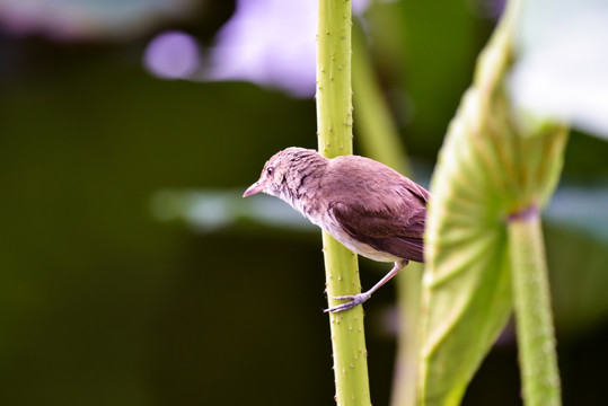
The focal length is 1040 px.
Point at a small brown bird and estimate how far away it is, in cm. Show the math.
Location: (351, 206)
Edges: (270, 159), (423, 247)
Apparent size = sqrt((423 - 270)^2 + (247 - 159)^2) = 177 px
Physical size: about 8.3 cm
Depth = focal length * physical size / apparent size = 1040 * 8.3 / 177 = 48.8 cm
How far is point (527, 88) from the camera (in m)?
0.297
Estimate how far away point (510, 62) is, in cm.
31.8
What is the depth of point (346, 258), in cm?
40.8
